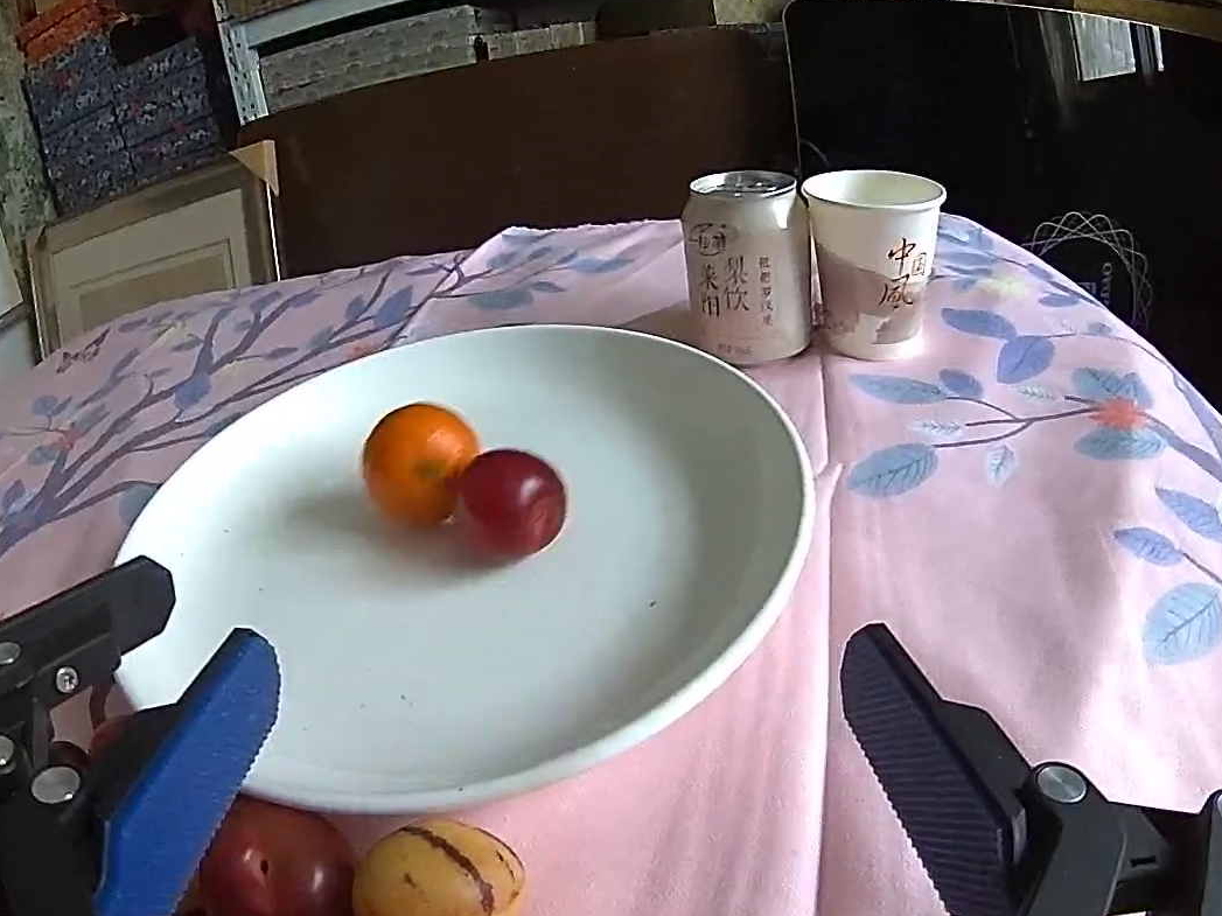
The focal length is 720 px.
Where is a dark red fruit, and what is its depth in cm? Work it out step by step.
Pixel: (509, 488)
Endpoints: (459, 502), (566, 502)
Size in the image = 566 - 459 = 107 px
Real size ~ 3.7 cm
Depth = focal length * real size / size in the image = 720 * 3.7 / 107 = 24.9 cm
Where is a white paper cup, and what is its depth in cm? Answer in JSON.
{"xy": [872, 219], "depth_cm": 29.4}
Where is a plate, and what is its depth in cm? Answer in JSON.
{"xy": [444, 678], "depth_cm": 21.0}
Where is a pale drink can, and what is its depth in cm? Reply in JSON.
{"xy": [742, 225], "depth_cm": 31.9}
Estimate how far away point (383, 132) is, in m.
1.09
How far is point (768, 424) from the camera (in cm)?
25.6
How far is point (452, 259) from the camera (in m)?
0.55
